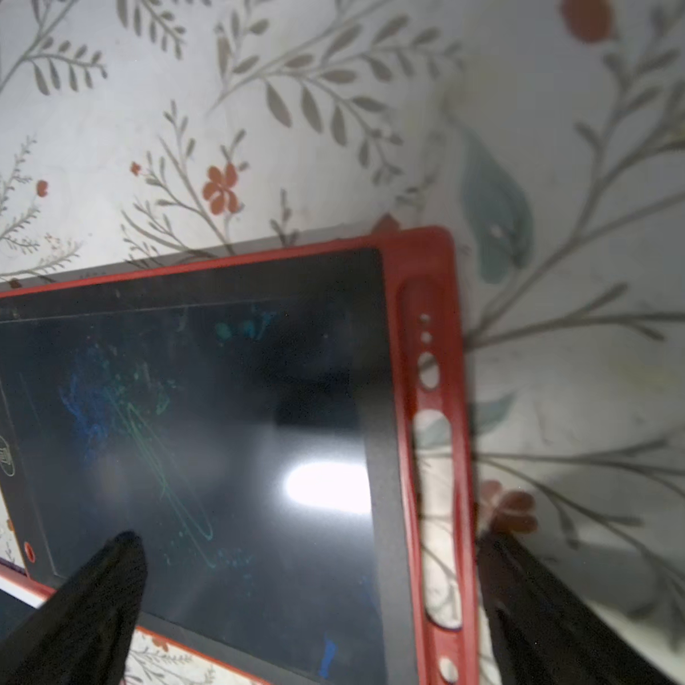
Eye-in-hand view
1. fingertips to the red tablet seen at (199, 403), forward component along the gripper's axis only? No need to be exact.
Around 4 centimetres.
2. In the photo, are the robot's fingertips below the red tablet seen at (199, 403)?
Yes.
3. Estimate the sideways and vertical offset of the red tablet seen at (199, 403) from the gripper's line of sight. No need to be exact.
Left by 4 centimetres, up by 1 centimetre.
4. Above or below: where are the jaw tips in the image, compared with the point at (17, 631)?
The jaw tips appear above the point at (17, 631) in the image.
